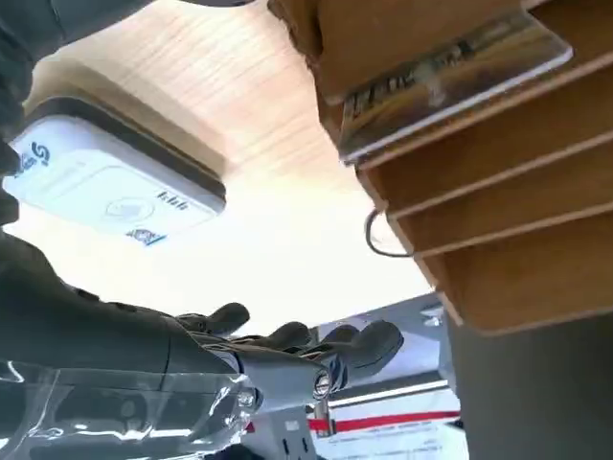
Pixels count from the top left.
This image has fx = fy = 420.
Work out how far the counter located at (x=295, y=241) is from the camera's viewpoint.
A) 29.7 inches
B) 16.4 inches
B)

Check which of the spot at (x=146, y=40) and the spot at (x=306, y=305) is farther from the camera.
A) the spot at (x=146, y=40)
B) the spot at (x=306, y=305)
B)

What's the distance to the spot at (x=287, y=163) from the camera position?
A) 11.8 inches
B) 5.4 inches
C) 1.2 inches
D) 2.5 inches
A)

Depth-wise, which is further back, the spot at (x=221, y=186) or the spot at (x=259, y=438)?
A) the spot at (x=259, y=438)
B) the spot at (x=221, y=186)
A)

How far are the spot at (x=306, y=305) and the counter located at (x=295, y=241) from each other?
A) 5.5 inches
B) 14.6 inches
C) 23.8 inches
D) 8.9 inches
D)

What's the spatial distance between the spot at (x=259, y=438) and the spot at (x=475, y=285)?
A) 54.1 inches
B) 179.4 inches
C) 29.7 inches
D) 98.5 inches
A)

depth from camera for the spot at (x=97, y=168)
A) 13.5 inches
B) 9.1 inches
B)

